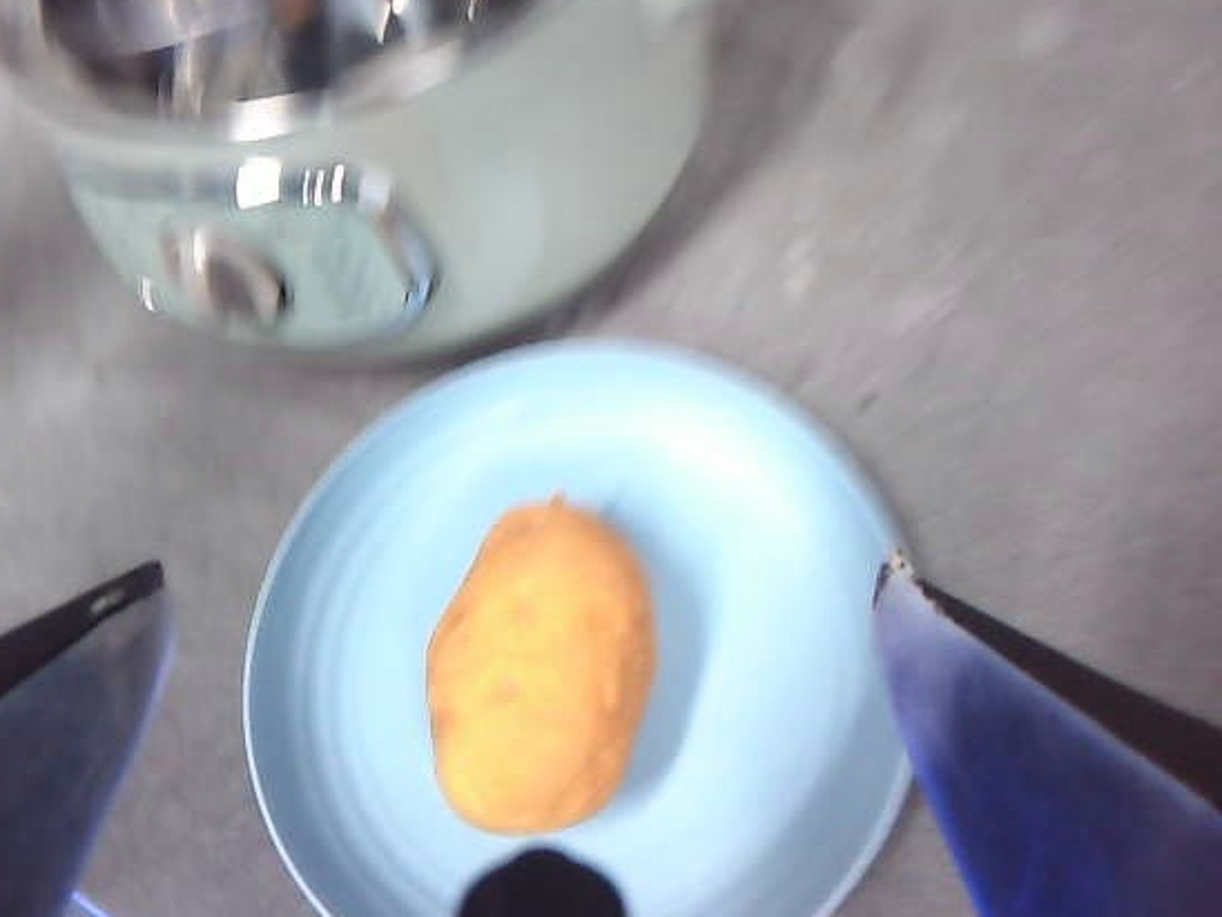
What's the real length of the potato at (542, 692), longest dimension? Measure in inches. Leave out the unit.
4
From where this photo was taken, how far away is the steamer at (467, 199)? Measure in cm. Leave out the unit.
31
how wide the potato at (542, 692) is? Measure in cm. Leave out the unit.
6
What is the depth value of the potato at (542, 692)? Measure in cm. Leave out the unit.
27
